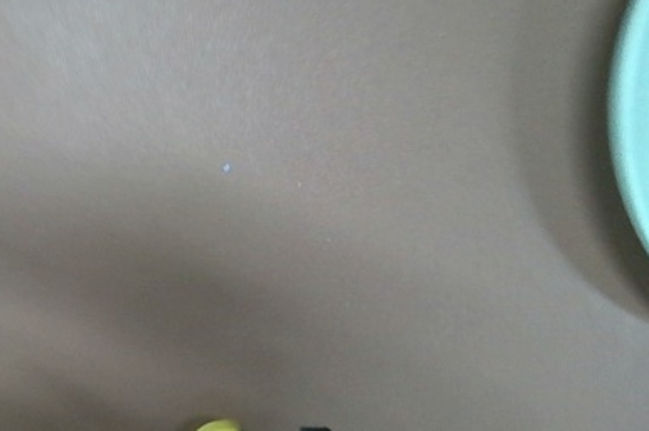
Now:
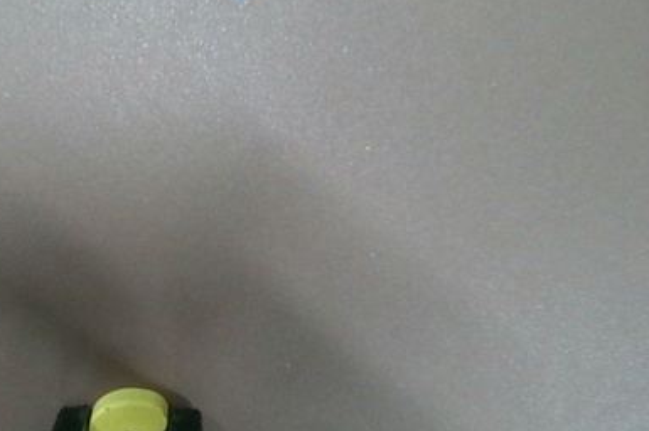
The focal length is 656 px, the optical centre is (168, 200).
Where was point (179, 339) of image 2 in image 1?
[236, 383]
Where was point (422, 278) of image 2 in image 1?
[380, 310]
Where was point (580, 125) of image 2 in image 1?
[457, 191]
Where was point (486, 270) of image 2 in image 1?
[420, 295]
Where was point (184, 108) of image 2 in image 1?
[205, 243]
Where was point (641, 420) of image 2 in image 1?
[548, 366]
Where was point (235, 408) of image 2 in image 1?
[281, 418]
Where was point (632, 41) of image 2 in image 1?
[476, 132]
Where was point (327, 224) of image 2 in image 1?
[311, 291]
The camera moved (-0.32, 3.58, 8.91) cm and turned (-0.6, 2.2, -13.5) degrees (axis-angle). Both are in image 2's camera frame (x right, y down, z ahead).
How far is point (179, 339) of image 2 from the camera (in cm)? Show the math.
Same point in image 1: (236, 383)
Lens distortion: small
Corrected for the turn = (236, 383) rotated by (0.6, -2.2, 13.5) degrees = (167, 383)
Shift in y = 383 − 339 = 44 px
Pixels from centre = 383 − 200 = 183 px
Depth = (focal length × move down − pixels from centre × move ahead) / shift = (656 × 3.58 − 183 × 8.91) / 44 = (2348.48 − 1630.53) / 44 = 717.95 / 44 = 16.3 cm
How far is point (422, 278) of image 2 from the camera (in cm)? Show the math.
Same point in image 1: (380, 310)
Lens distortion: small
Corrected for the turn = (380, 310) rotated by (0.6, -2.2, 13.5) degrees = (322, 345)
Shift in x = 322 − 422 = -100 px
Pixels from centre = 322 − 168 = 154 px
Depth = (focal length × move right − pixels from centre × move ahead) / shift = (656 × (-0.32) − 154 × 8.91) / (-100) = (-209.92 − 1372.14) / (-100) = -1582.06 / (-100) = 15.8 cm
